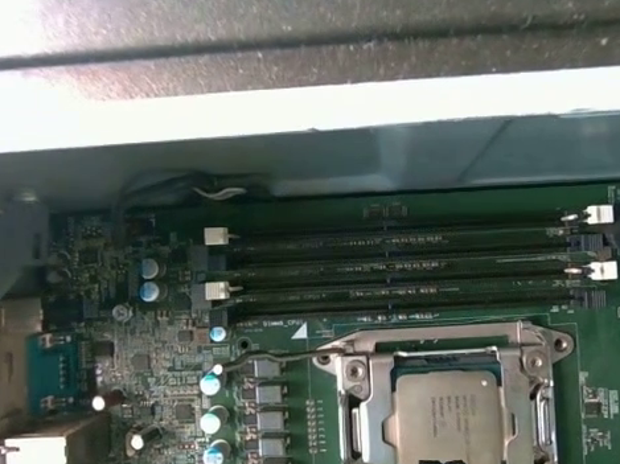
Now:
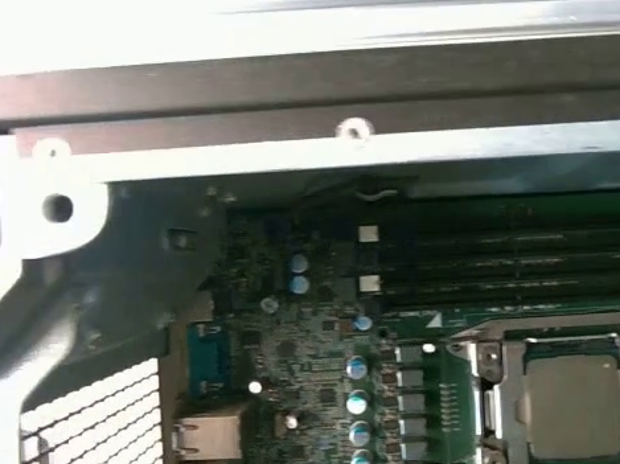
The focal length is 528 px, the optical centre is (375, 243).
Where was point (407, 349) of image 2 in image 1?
[264, 363]
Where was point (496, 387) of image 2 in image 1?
[363, 405]
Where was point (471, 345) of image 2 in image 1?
[336, 359]
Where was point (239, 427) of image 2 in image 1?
[67, 449]
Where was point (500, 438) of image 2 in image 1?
[367, 461]
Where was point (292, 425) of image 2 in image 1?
[138, 444]
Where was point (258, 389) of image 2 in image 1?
[101, 405]
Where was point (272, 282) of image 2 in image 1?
[127, 288]
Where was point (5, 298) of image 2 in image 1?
out of view
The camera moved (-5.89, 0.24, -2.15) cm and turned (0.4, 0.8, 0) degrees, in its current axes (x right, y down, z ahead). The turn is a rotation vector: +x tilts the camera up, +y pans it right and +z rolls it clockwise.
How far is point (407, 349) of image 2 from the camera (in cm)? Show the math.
Same point in image 1: (264, 363)
Lens distortion: small
With the camera's turn undone = (264, 363) rotated by (-0.4, -0.8, 0) degrees = (256, 367)
Disparity in x = 256 - 407 = -151 px
Pixels from centre = 256 - 375 = -119 px
Depth = (focal length * move right - pixels from centre * move ahead) / disparity = (528 * (-5.89) - (-119) * (-2.15)) / (-151) = (-3109.92 - 255.85) / (-151) = -3365.77 / (-151) = 22.3 cm
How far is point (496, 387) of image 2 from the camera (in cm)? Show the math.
Same point in image 1: (363, 405)
Lens distortion: small
With the camera's turn undone = (363, 405) rotated by (-0.4, -0.8, 0) degrees = (356, 409)
Disparity in x = 356 - 496 = -140 px
Pixels from centre = 356 - 375 = -19 px
Depth = (focal length * move right - pixels from centre * move ahead) / disparity = (528 * (-5.89) - (-19) * (-2.15)) / (-140) = (-3109.92 - 40.85) / (-140) = -3150.77 / (-140) = 22.5 cm
